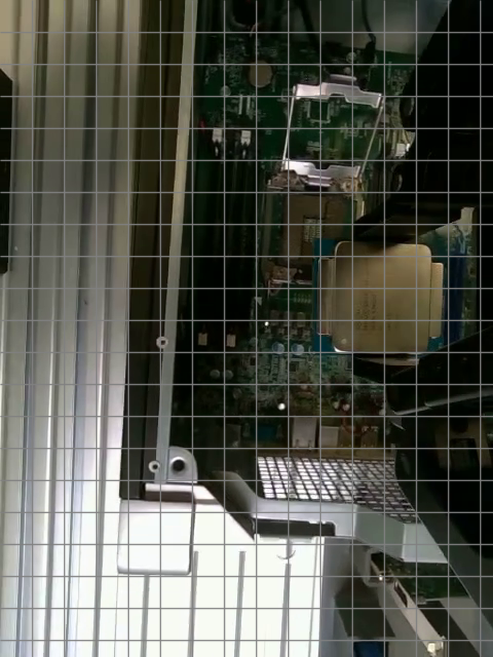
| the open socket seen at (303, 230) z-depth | 31.2cm. |
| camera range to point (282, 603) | 34.4cm. |
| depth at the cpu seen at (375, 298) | 14.3cm. |
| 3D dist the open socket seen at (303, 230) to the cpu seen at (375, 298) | 18.1cm. |
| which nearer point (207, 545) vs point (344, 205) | Point (207, 545). |
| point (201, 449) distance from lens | 20.3cm. |
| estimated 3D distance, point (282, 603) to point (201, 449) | 23.1cm. |
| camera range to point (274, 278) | 30.9cm. |
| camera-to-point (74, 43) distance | 31.2cm. |
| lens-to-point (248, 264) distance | 31.3cm. |
